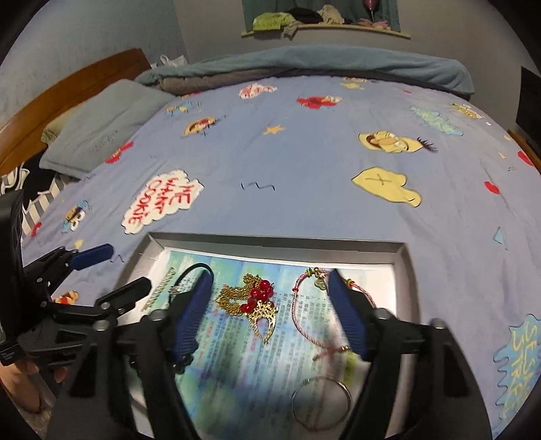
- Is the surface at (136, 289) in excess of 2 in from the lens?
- Yes
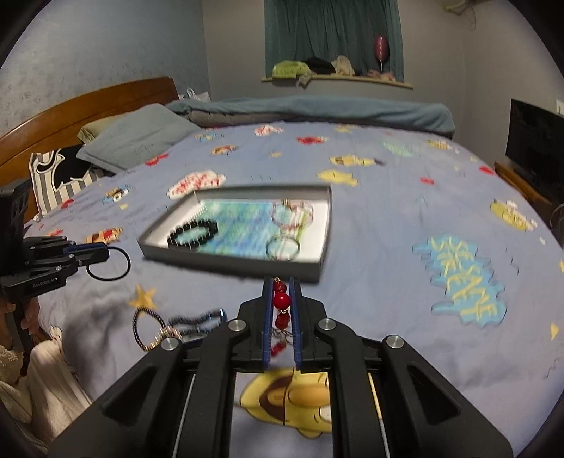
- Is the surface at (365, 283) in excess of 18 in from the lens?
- No
